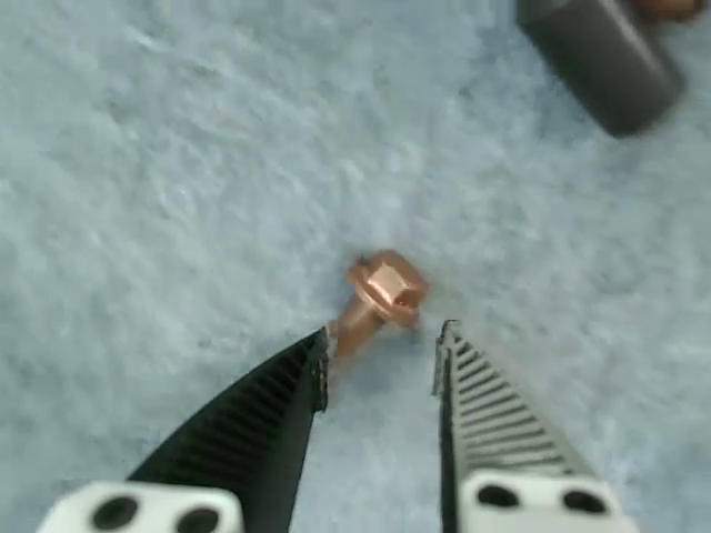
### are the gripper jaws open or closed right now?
The jaws are open, with a gap between the tips.

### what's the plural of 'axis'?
The plural of 'axis' is 'axes'.

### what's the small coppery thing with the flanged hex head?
a flanged hex bolt

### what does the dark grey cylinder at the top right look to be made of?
dark plastic or rubber, by the look of it

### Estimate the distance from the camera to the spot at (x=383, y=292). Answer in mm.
111 millimetres

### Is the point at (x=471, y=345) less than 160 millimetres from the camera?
yes

